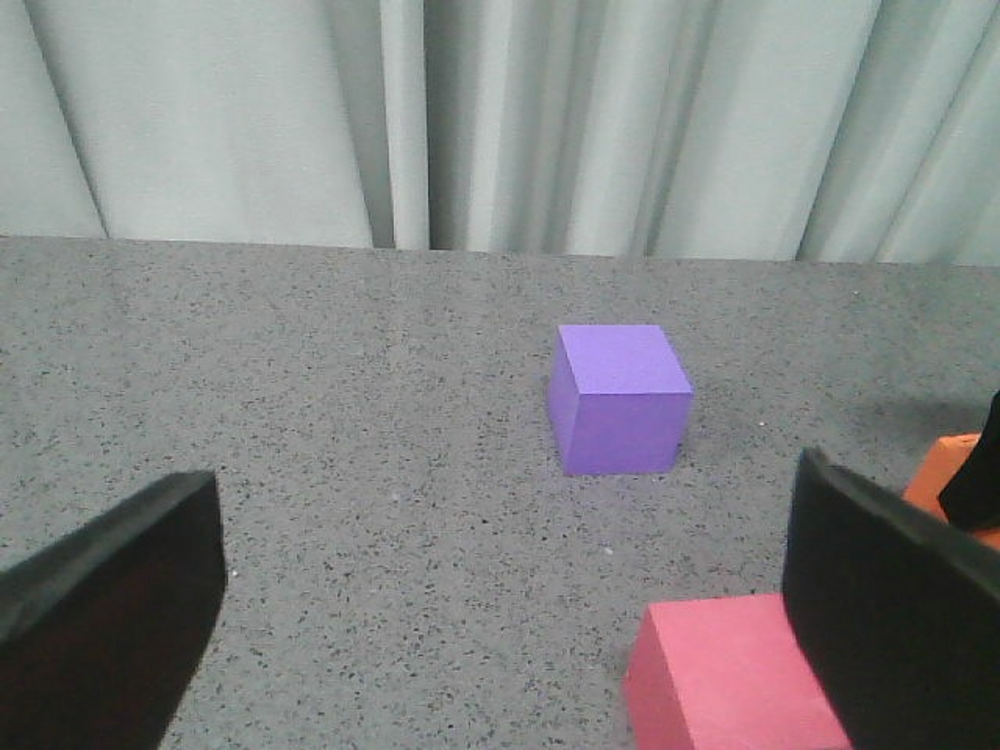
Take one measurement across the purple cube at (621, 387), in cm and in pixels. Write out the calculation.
Actual span ~ 8.2 cm
Endpoints: (621, 325), (621, 472)
Span in the image = 472 - 325 = 147 px
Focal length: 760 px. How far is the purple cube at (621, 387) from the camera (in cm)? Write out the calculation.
Distance = focal length * actual span / span in the image = 760 * 8.2 / 147 = 42.4 cm
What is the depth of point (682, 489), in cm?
41.8
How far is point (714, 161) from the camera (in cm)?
60.3
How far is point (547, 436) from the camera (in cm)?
44.4
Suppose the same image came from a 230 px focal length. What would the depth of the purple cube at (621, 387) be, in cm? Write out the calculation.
Distance = focal length * actual span / span in the image = 230 * 8.2 / 147 = 12.8 cm
